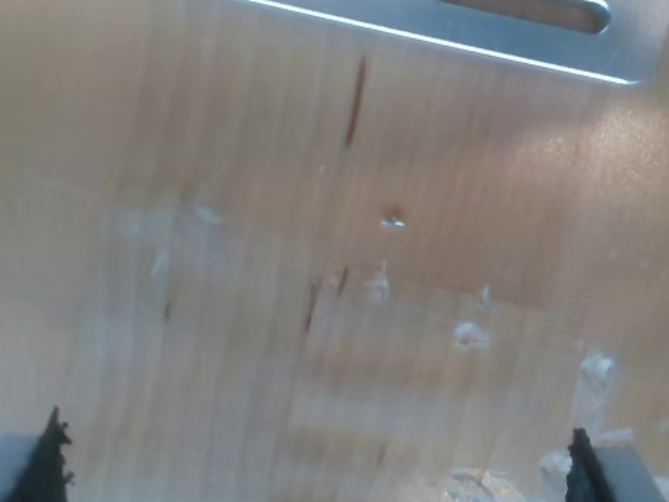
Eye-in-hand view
The surface at column 409, row 126 appears at a camera distance of 15.9cm.
The surface at column 357, row 327 sits 16.7cm from the camera.
Measured from the camera, the surface at column 563, row 80 is 15.7cm away.
The camera depth at the surface at column 34, row 318 is 17.0cm.
The z-distance from the camera to the surface at column 395, row 133 is 16.0cm.
Looking through the camera, the surface at column 478, row 98 is about 15.8cm away.
